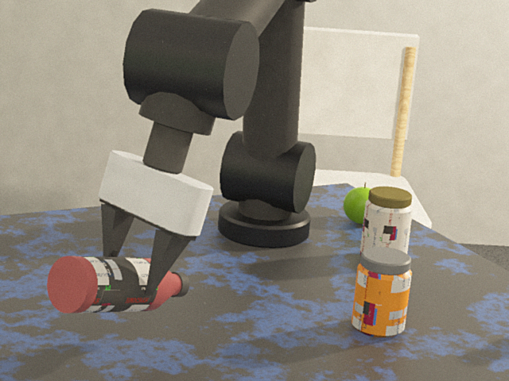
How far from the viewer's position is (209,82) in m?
1.147

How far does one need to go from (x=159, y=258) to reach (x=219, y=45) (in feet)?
0.794

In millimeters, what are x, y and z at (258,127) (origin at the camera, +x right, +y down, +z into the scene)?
(6, -92, 1595)

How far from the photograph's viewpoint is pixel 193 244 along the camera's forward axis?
162.3 centimetres

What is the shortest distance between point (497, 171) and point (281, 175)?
2350 millimetres

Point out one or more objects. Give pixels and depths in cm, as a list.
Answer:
- bottle [109,285]: 117.1 cm

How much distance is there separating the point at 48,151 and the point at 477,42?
1.491m

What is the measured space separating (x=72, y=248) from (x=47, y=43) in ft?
7.058

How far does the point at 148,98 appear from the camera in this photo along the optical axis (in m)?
1.188

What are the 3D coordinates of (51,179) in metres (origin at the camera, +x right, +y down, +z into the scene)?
(-0.696, -0.037, 3.745)

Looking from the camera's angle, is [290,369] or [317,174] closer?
[290,369]

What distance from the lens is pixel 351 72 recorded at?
2908mm

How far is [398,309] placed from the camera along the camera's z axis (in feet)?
4.431

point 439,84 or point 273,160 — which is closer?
point 273,160

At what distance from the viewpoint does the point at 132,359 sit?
1.255 metres

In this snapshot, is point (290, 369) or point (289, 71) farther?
point (289, 71)

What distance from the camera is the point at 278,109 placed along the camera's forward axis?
1.579 metres

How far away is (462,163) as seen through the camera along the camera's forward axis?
12.444ft
